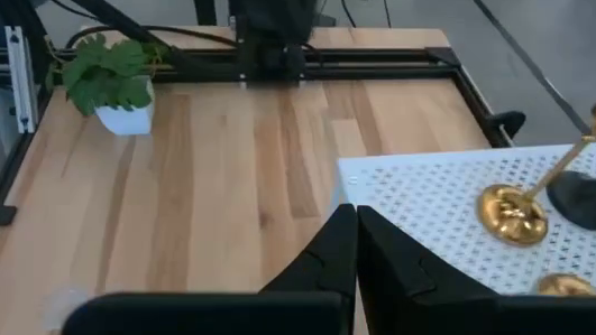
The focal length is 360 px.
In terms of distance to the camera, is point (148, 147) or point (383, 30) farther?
point (383, 30)

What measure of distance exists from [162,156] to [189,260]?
0.18 metres

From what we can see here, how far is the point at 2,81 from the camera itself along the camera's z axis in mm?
623

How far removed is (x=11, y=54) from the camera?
21.94 inches

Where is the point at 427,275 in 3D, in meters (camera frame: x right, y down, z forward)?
(0.023, 0.019, 0.064)

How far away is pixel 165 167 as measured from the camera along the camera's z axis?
54.5 centimetres

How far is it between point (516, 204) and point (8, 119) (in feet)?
2.38

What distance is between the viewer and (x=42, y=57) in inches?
22.80

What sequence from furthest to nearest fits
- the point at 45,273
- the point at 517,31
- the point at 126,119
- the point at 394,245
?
the point at 517,31 → the point at 126,119 → the point at 45,273 → the point at 394,245

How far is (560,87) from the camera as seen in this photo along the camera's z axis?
2.15m

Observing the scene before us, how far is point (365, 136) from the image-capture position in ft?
2.00

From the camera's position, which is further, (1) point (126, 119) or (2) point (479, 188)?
(1) point (126, 119)

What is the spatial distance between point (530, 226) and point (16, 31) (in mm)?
708

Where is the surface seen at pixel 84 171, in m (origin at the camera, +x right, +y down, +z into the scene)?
(-0.299, 0.006, 0.532)

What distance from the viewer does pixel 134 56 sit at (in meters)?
0.49

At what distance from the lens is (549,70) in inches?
89.47

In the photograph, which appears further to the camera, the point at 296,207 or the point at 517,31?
the point at 517,31

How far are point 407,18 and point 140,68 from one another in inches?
97.53

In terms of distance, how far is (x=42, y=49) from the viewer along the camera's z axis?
1.878 ft

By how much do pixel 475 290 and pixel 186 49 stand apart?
71.4 cm

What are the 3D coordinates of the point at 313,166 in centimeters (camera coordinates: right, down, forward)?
(2.5, -0.2, 56.3)

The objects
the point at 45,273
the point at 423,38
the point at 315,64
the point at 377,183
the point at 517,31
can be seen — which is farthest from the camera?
the point at 517,31

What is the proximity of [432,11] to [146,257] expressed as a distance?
2.81 metres
